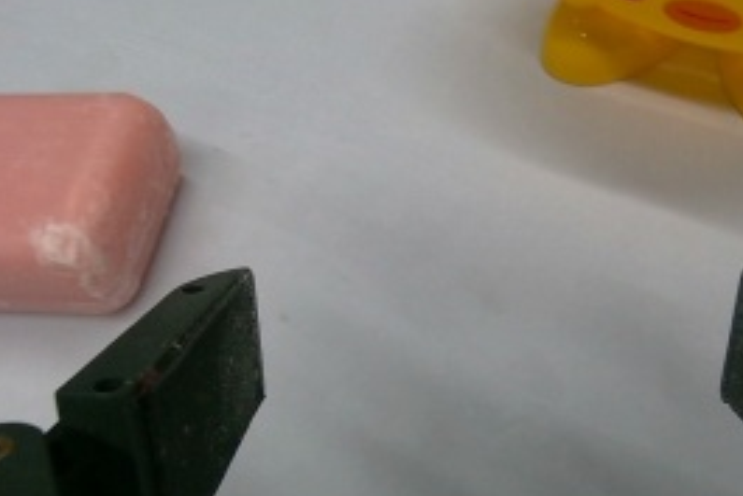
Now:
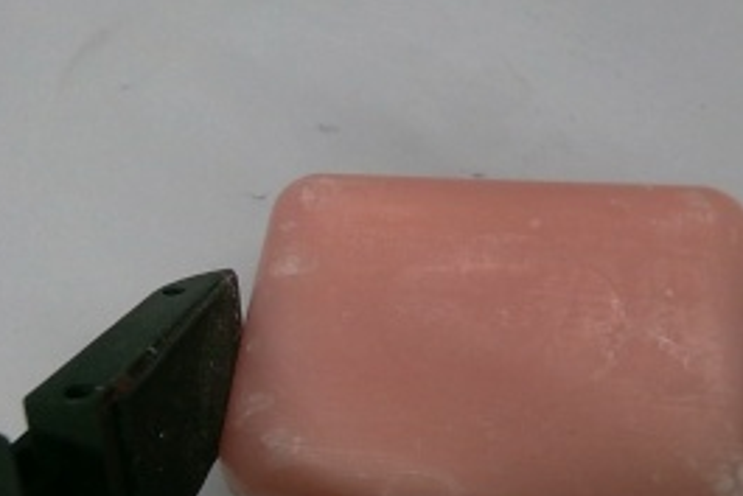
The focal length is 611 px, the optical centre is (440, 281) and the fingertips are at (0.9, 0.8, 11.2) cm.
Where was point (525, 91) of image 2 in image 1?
[116, 63]
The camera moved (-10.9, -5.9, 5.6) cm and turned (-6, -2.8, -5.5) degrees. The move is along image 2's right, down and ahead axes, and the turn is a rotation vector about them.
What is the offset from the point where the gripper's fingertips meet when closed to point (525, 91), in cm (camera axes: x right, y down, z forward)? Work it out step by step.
In image 1: (116, 63)
Lens distortion: small
Without the rotation = (116, 63) rotated by (6, 2.8, 5.5) degrees = (165, -36)
Disparity in x = 165 - 525 = -360 px
Pixels from centre = 165 - 440 = -275 px
Depth = (focal length * move right - pixels from centre * move ahead) / disparity = (611 * (-10.9) - (-275) * 5.6) / (-360) = (-6659.9 - (-1540)) / (-360) = -5119.9 / (-360) = 14.2 cm
Right of the camera = (x - centre x) * depth / focal length = (525 - 440) * 14.2 / 611 = 2.0 cm
Down from the camera = (y - centre y) * depth / focal length = (91 - 281) * 14.2 / 611 = -4.4 cm
Offset = (right, down, depth) - fingertips = (2.0, -4.4, 14.2) - (0.9, 0.8, 11.2) = (1.1, -5.2, 3.0) cm
Is that point where the fingertips would close? no
